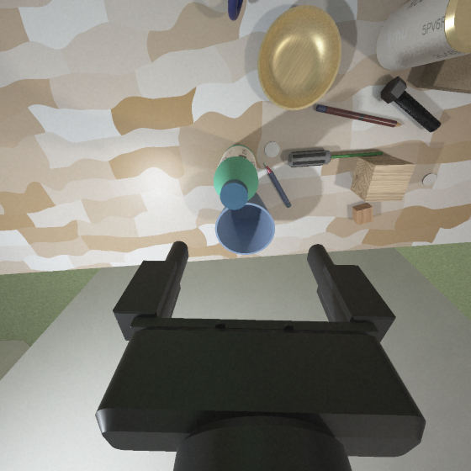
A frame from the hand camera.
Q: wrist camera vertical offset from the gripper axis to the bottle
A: up: 4.0 cm
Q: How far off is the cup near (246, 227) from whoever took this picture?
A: about 39.6 cm
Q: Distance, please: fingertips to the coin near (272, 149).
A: about 23.4 cm
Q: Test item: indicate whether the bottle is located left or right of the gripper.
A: left
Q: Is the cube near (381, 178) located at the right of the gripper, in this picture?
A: yes
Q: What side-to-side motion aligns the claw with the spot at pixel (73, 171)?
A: left: 30.7 cm
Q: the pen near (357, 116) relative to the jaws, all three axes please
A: right: 16.7 cm; up: 9.1 cm; forward: 21.6 cm
